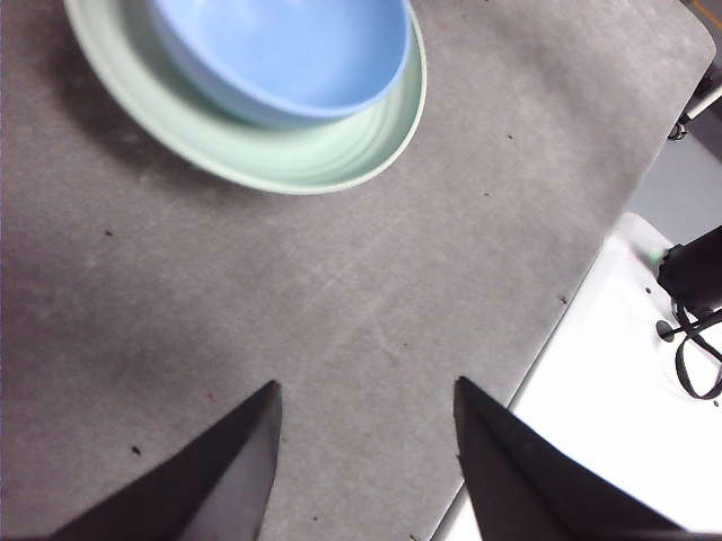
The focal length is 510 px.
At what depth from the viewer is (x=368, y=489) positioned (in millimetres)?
292

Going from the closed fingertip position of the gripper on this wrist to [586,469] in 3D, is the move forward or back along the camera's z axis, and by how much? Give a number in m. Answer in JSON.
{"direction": "back", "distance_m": 0.042}

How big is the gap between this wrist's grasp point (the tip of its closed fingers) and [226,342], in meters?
0.191

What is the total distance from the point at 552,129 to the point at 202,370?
40.2 cm

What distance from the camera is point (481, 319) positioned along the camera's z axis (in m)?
0.374

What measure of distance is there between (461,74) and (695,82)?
0.390 meters

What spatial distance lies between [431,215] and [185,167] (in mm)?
181

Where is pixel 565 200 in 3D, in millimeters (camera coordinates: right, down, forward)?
(179, -65, 468)

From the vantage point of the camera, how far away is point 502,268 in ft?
1.321

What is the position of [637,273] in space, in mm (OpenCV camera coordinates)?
(240, 2, 461)

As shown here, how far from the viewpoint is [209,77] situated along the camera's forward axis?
0.970 ft

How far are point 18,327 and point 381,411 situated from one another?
0.657ft

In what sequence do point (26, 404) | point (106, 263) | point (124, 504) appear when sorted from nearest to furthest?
point (124, 504), point (26, 404), point (106, 263)

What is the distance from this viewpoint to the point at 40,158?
0.972ft

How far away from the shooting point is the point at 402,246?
1.227ft

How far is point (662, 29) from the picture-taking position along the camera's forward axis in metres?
0.698

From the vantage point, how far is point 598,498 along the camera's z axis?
0.238 feet

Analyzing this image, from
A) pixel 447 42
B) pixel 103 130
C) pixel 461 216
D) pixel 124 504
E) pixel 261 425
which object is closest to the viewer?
pixel 124 504

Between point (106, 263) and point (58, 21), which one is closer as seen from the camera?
point (106, 263)

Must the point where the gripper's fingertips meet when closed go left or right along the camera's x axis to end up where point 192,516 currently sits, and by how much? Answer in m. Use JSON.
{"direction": "left", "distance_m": 0.026}

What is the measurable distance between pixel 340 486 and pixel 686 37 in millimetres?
777

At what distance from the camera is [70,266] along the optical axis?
278mm

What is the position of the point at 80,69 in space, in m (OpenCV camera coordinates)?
(-0.186, -0.130, 0.331)

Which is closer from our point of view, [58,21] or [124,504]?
[124,504]

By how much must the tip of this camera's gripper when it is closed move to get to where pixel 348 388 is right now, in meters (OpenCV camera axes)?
(-0.014, 0.042, 0.189)

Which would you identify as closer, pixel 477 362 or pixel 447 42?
pixel 477 362

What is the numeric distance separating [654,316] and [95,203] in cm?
43.8
